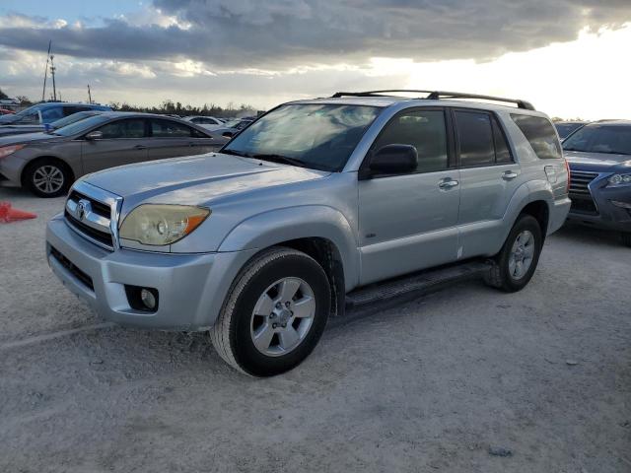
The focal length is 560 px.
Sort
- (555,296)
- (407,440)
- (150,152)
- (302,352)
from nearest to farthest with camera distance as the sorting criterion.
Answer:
(407,440)
(302,352)
(555,296)
(150,152)

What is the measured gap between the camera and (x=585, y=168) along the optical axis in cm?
779

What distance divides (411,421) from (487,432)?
0.40m

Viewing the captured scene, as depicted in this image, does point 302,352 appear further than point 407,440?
Yes

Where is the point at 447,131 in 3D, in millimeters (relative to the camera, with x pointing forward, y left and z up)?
(4473, -1056, 842)

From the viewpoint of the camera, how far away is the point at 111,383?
331 centimetres

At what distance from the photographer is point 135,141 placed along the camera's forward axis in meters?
9.71

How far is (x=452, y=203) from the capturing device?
4.37 metres

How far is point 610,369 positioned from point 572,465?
1363mm

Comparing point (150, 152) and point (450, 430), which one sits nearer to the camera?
point (450, 430)

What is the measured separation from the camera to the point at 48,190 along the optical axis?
907 cm

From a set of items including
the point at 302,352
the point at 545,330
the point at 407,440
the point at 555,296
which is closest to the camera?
the point at 407,440

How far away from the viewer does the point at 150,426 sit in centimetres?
291

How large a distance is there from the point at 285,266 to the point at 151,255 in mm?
762

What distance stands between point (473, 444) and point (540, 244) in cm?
316

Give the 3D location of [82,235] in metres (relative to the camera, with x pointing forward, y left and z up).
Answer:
(3.51, 1.47, 0.01)

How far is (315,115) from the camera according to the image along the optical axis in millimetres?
4406

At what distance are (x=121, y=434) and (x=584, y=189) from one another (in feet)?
22.7

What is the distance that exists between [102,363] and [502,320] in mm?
3097

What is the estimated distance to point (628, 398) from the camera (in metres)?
3.42

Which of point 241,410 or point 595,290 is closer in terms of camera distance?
point 241,410

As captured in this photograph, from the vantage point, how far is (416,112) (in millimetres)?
4266

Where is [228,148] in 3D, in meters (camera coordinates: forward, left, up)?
(4.67, 0.73, 0.74)
